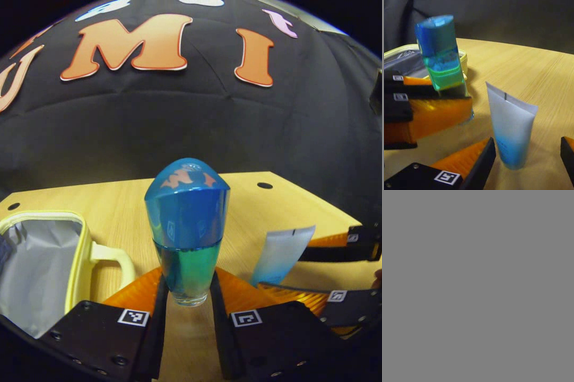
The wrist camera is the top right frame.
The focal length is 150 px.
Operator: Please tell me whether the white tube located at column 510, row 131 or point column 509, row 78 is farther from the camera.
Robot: Looks like point column 509, row 78.
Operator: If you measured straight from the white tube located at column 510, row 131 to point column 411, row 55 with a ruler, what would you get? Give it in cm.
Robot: Looks like 41.8 cm.
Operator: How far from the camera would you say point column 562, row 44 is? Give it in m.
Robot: Depth: 0.426 m.
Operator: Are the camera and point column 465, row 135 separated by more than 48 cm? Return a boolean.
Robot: False
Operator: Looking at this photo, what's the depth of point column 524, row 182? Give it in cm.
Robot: Roughly 15.6 cm.
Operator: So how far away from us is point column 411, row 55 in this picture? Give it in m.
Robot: Maybe 0.418 m.
